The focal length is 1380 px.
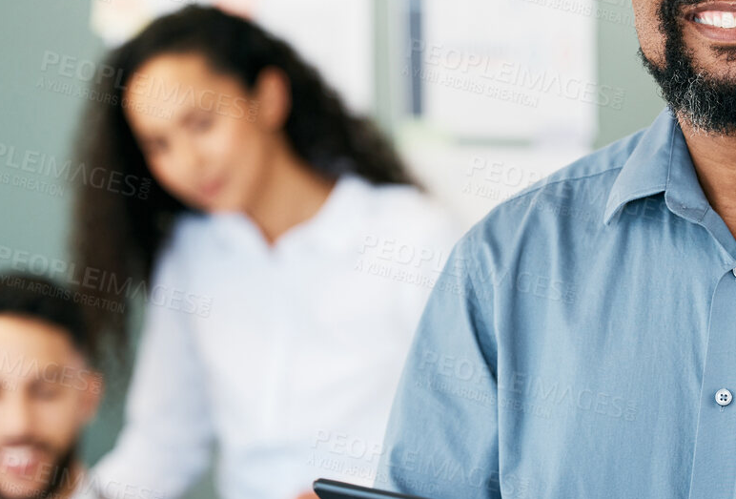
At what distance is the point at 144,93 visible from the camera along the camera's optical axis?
3.67 meters

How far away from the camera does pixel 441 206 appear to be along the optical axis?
3533 millimetres

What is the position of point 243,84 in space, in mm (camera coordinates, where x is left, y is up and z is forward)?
(316, 421, 3585)

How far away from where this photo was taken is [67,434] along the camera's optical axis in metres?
3.58

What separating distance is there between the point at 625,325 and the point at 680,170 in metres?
0.19

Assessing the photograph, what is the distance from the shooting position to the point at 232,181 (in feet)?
11.8

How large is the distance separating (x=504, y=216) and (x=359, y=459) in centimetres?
198

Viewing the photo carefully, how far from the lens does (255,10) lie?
3.64 metres

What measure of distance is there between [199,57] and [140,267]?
1.88ft

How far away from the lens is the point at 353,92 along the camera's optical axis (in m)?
3.58

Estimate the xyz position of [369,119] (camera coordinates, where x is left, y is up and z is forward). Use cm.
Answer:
(-1, 33, 358)

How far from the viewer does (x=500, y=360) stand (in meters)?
1.54

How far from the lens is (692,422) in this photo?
149 centimetres

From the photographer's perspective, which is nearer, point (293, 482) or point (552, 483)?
point (552, 483)

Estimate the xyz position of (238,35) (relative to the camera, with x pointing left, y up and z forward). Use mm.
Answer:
(331, 551, 3627)

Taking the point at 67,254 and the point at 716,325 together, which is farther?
the point at 67,254

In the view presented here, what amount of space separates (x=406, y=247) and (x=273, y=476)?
0.70m

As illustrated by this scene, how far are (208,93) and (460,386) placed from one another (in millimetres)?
2172

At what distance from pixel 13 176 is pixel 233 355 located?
795 millimetres

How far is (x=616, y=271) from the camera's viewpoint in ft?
5.12

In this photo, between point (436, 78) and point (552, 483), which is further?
point (436, 78)
